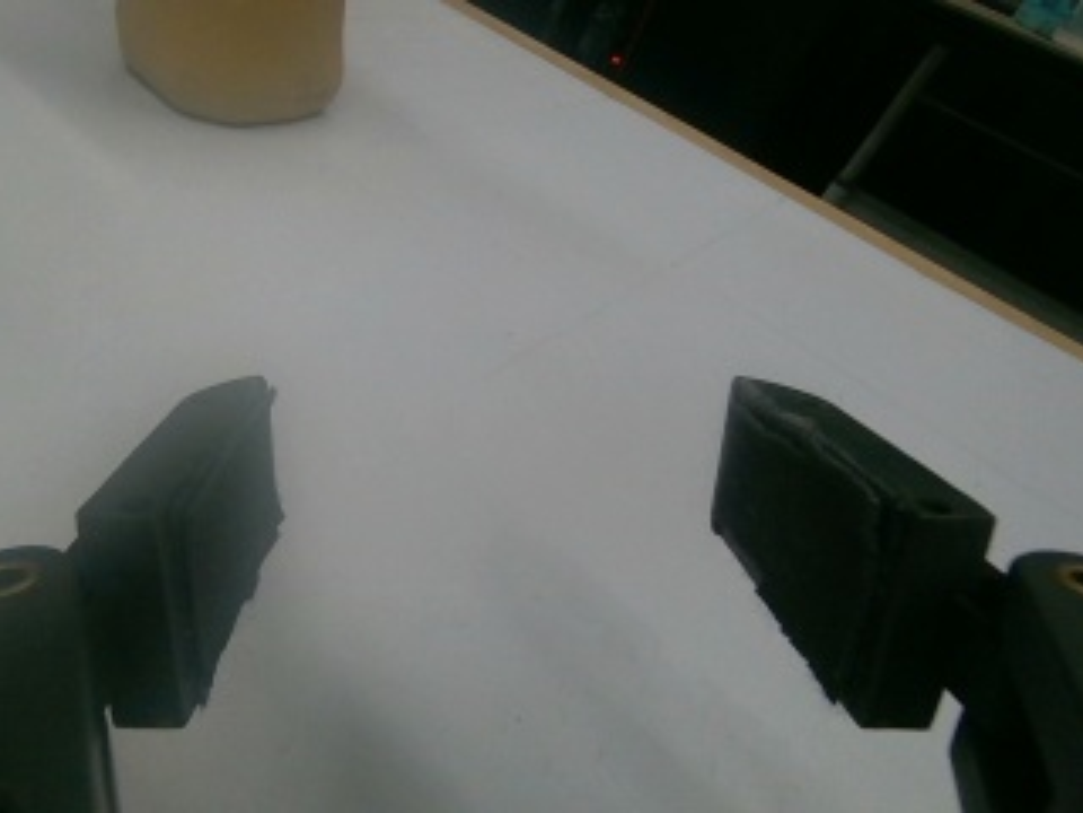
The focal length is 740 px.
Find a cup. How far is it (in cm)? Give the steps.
Location: (231, 59)
Edge pixels: (126, 62), (343, 62)
Span in the image = 343 - 126 = 217 px
Real span ≈ 8.1 cm
Distance = focal length * real span / span in the image = 740 * 8.1 / 217 = 27.6 cm
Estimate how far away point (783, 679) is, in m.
0.161
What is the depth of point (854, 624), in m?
0.074
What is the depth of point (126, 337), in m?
0.180
